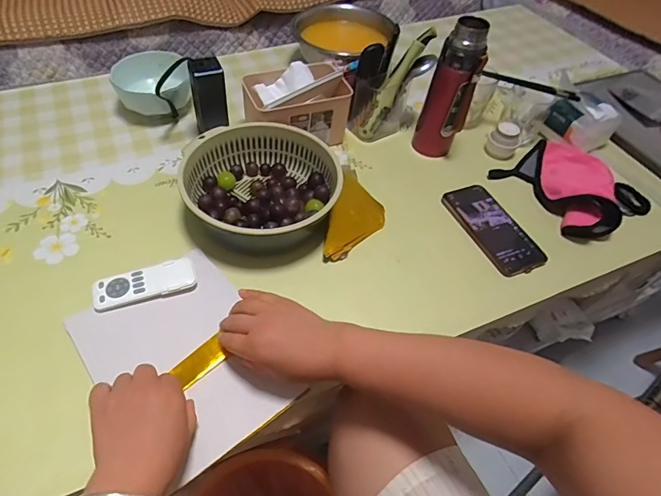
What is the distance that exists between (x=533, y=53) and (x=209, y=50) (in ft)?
2.981

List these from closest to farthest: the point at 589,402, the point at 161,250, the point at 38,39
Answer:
the point at 589,402 < the point at 161,250 < the point at 38,39

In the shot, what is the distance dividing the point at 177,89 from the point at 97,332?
0.471 meters

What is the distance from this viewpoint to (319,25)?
89.0cm

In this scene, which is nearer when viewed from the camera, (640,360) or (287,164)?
(287,164)

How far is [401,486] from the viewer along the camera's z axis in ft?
1.443

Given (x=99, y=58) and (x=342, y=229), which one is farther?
(x=99, y=58)

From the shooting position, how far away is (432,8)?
1595 mm

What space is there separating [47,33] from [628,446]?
1447mm

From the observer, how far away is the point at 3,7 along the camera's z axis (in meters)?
1.141

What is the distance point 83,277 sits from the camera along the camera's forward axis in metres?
0.543

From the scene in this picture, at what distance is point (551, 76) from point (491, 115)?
0.225 m

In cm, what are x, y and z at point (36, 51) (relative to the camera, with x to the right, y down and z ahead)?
(-81.1, -54.2, 109.9)

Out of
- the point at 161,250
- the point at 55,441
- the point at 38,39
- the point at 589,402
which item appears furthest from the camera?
the point at 38,39

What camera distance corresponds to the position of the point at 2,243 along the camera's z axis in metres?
0.555

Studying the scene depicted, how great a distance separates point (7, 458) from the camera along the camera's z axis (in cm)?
41.4

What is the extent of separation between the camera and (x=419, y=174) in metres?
0.725

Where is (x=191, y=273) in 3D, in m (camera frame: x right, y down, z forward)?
(-0.184, 0.033, 0.543)

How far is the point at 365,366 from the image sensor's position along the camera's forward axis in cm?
40.9

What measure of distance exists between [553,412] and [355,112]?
575 millimetres

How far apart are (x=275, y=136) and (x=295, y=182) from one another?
8.2 cm

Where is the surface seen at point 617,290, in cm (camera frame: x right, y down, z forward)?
(59.5, 8.9, 93.4)

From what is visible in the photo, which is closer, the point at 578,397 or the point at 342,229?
the point at 578,397
